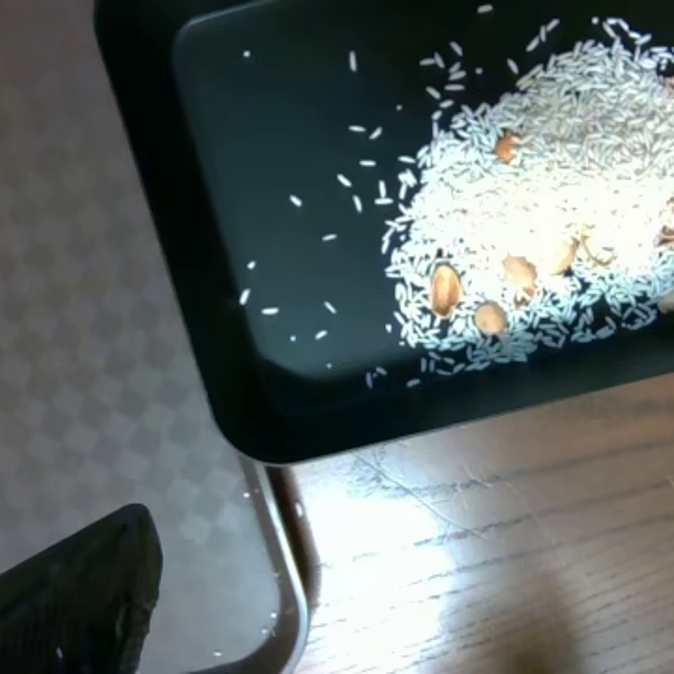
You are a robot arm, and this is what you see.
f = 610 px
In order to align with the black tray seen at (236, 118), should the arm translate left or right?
left
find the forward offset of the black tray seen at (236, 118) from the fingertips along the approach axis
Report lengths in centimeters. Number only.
18.7
